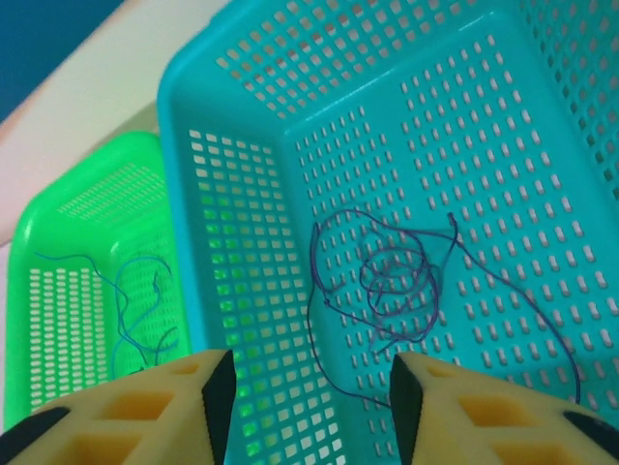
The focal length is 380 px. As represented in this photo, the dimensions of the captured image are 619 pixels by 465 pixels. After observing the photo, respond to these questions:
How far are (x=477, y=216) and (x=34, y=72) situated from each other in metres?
0.37

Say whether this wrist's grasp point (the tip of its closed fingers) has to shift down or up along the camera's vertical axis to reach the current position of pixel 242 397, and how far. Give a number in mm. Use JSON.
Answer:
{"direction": "down", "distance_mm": 65}

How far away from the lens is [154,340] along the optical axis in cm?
39.7

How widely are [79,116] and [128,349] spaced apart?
0.821ft

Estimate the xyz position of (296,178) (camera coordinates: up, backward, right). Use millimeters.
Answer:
(45, -320, -9)

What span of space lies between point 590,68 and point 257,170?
8.54 inches

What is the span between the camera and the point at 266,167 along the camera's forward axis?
313mm

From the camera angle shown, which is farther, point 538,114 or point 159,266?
point 159,266

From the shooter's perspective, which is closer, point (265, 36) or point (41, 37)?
point (265, 36)

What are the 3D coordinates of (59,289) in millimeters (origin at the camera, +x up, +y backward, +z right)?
(-61, -407, -269)

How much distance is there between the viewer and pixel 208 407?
0.244 ft

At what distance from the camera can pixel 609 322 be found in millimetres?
202

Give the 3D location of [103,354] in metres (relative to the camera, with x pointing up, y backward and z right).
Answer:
(-0.135, -0.419, -0.226)

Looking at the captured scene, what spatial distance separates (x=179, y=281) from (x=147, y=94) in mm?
218

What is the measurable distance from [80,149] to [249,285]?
30.7 cm

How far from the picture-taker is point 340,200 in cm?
29.7

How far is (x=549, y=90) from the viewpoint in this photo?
0.23 m

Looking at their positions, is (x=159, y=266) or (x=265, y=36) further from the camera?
(x=159, y=266)

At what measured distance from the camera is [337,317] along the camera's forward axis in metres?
0.29

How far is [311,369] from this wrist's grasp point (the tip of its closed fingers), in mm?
189

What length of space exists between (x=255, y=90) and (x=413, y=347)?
21.8 cm

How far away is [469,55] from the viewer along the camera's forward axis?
0.26m

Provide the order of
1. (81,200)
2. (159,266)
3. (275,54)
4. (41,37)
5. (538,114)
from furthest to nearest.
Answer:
(159,266) > (81,200) > (41,37) > (275,54) > (538,114)

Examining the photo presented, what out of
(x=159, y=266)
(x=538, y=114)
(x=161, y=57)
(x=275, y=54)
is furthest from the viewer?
(x=159, y=266)

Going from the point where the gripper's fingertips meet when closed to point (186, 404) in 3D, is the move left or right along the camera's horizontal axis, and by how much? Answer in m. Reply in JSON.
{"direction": "left", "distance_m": 0.022}

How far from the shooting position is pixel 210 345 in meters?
0.22

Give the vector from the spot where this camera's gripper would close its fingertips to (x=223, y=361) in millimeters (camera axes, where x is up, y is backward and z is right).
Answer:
(5, 9, -20)
